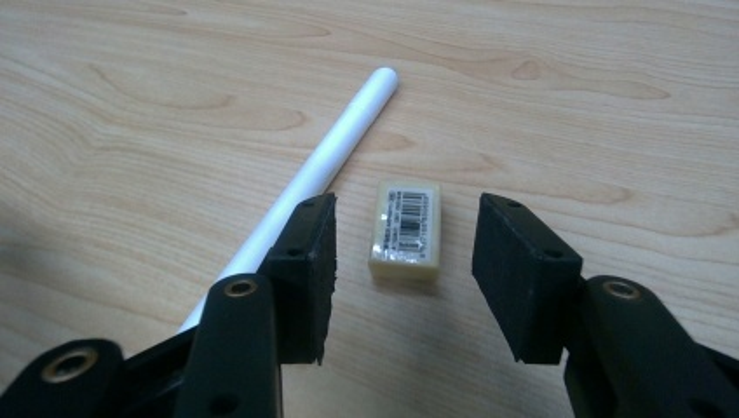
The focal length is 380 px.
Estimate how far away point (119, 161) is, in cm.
17.1
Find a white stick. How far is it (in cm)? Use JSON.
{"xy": [311, 180], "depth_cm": 14.2}
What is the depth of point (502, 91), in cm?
17.1
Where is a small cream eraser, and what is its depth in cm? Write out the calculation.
Location: (406, 229)
Opposite edges: (404, 180), (404, 277)
Apparent size = 277 - 180 = 97 px
Real size: about 3.4 cm
Depth = focal length * real size / apparent size = 380 * 3.4 / 97 = 13.3 cm
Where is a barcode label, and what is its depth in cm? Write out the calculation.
Location: (408, 201)
Opposite edges: (385, 224), (429, 226)
Apparent size = sqrt((429 - 385)^2 + (226 - 224)^2) = 44 px
Real size: about 1.4 cm
Depth = focal length * real size / apparent size = 380 * 1.4 / 44 = 12.1 cm
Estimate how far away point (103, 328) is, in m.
0.129
